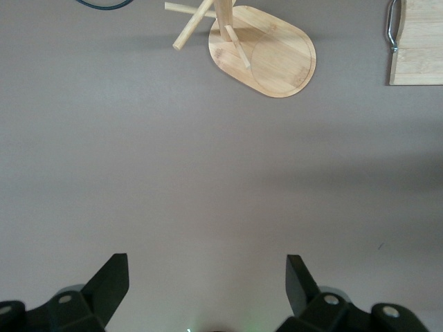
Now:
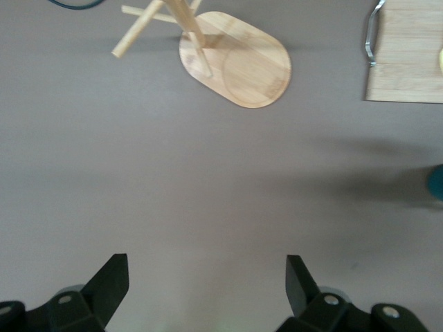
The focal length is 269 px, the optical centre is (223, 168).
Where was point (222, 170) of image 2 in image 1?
[251, 159]
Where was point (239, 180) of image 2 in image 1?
[268, 167]
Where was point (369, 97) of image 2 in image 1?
[392, 82]
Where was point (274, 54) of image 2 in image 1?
[299, 45]
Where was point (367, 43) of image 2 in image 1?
[389, 30]
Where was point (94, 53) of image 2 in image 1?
[124, 51]
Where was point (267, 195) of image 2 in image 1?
[295, 181]
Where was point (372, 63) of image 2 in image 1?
[394, 49]
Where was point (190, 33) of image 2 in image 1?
[226, 27]
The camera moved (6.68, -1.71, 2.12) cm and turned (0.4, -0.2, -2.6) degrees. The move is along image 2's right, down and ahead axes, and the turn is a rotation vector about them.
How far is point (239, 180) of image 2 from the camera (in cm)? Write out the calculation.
Same point in image 1: (268, 167)
Lens distortion: small
Corrected for the turn = (268, 167) rotated by (-0.4, 0.2, 2.6) degrees = (269, 171)
Disparity in x = 269 - 239 = 30 px
Pixels from centre = 269 - 223 = 46 px
Depth = (focal length · move right - pixels from centre · move ahead) / disparity = (269 · 6.68 - 46 · 2.12) / 30 = (1796.92 - 97.52) / 30 = 1699.4 / 30 = 56.6 cm
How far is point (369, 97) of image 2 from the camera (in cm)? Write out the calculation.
Same point in image 1: (392, 82)
Lens distortion: small
Corrected for the turn = (392, 82) rotated by (-0.4, 0.2, 2.6) degrees = (397, 92)
Disparity in x = 397 - 369 = 28 px
Pixels from centre = 397 - 223 = 174 px
Depth = (focal length · move right - pixels from centre · move ahead) / disparity = (269 · 6.68 - 174 · 2.12) / 28 = (1796.92 - 368.88) / 28 = 1428.04 / 28 = 51.0 cm
